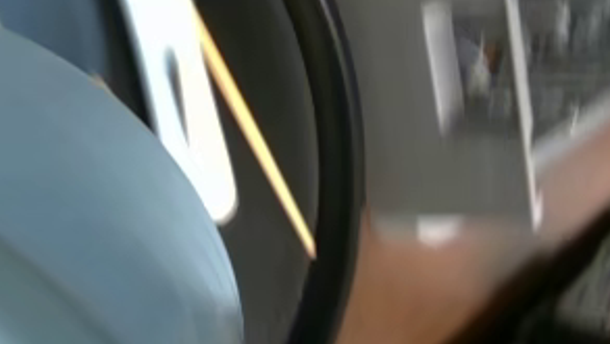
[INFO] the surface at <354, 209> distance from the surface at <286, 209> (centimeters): 3.7
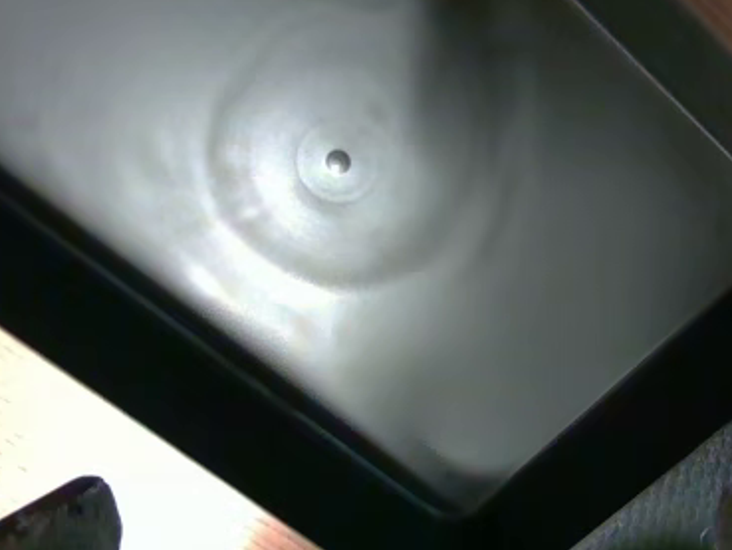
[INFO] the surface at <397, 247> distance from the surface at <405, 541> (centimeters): 10.9
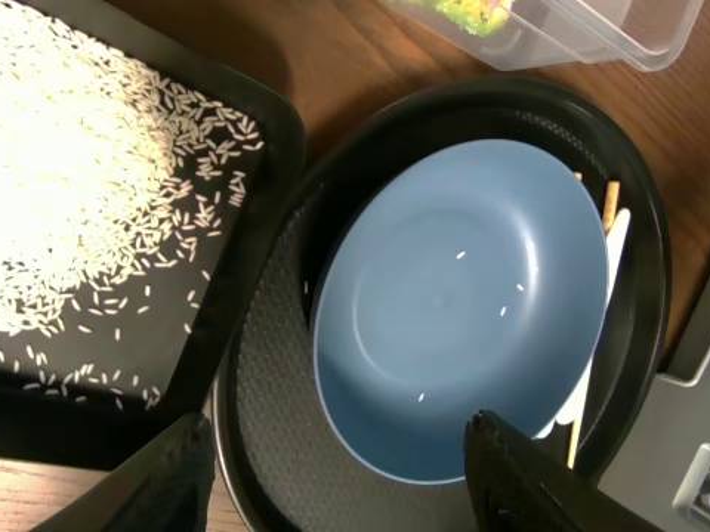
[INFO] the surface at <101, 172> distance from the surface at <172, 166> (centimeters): 3.2
